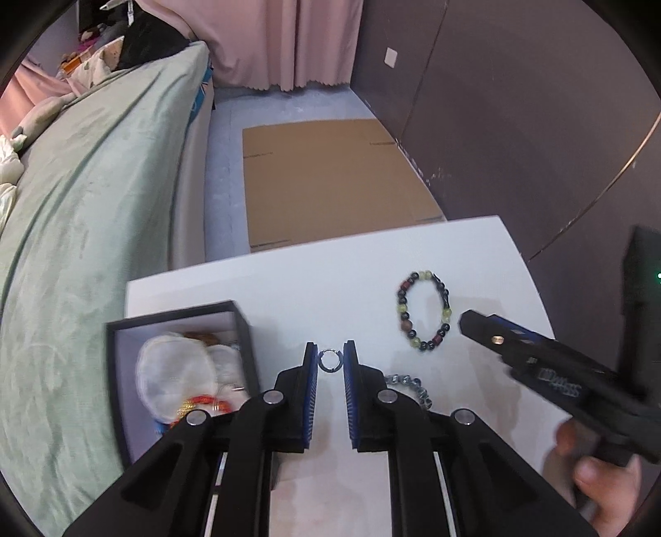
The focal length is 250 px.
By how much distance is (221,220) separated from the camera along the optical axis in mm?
771

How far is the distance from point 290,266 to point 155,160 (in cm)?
33.6

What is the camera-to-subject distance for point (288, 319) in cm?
20.4

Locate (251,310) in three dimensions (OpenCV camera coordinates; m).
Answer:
(-0.065, 0.023, 0.204)

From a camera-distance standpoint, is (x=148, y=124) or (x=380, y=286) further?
(x=148, y=124)

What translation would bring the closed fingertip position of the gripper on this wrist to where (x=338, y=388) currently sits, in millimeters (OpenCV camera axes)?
(7, 47, 55)

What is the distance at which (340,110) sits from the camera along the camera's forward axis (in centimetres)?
112.8

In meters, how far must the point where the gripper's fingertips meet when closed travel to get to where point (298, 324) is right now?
0.077

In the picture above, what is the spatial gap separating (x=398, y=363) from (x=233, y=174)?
925mm

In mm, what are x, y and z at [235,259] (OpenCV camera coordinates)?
(-86, -22, 221)

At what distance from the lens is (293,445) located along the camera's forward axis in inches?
2.57

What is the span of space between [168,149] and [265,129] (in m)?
0.773

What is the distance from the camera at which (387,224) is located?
82.0 cm

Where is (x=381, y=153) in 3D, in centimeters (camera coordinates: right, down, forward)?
(22.4, -56.3, 98.6)

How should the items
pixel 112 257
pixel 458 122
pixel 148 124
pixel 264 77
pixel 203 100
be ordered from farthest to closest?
1. pixel 264 77
2. pixel 203 100
3. pixel 458 122
4. pixel 148 124
5. pixel 112 257

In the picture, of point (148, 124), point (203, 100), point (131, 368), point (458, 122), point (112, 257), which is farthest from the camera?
point (203, 100)

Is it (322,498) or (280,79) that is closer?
(322,498)

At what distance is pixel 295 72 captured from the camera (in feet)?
3.427

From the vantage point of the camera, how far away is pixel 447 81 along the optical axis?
59.2 centimetres

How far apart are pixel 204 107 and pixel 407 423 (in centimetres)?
111.3

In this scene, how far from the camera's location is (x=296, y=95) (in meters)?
1.185

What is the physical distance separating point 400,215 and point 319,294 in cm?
71.9

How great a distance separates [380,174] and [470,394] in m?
0.902

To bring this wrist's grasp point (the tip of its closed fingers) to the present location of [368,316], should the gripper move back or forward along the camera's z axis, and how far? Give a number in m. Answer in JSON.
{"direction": "forward", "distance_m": 0.081}

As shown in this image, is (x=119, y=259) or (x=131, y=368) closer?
(x=131, y=368)

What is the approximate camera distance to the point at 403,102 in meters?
0.865

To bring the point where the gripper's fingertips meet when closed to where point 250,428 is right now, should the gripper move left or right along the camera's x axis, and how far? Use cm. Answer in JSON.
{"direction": "left", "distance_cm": 2.3}
